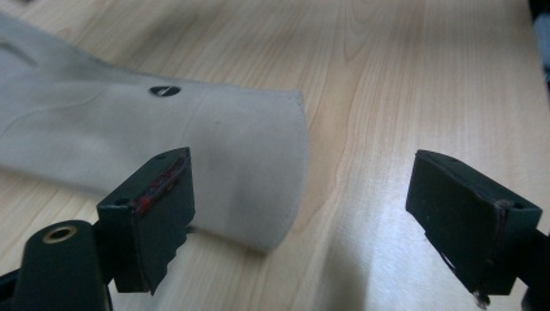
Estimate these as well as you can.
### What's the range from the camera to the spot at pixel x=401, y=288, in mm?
122 mm.

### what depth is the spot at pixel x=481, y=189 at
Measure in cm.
6.9 cm.

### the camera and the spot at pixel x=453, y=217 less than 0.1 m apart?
Yep.

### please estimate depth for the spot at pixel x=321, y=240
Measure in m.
0.134 m.

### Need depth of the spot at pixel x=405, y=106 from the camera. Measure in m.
0.175 m.

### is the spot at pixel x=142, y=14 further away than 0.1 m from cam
Yep.

